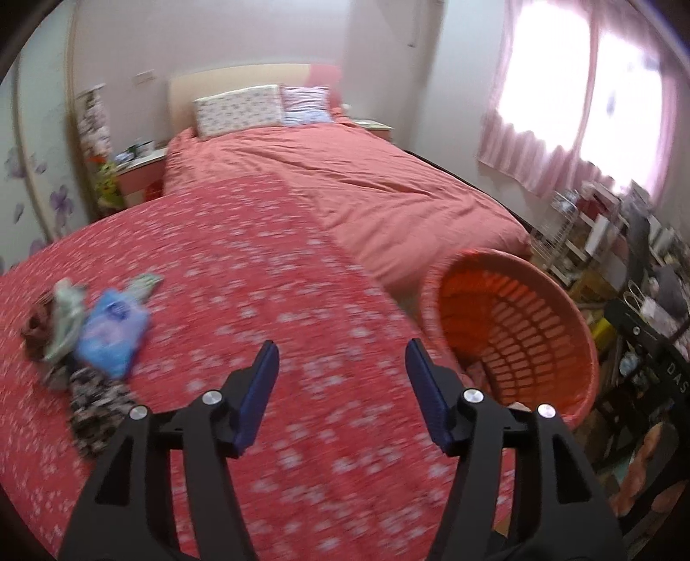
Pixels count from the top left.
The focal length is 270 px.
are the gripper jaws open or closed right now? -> The jaws are open, with a clear gap between them.
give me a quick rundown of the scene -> A bedroom seen from a gripper camera, with two black jaws over a red, white-patterned surface that has a small group of crumpled cloth-like items on the left. An orange plastic basket sits to the right, in front of a cluttered area below a bright window. Behind is a bed with pinkish-red bedding and two pillows.
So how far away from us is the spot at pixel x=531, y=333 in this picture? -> 35.7 cm.
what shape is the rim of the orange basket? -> Round, roughly circular
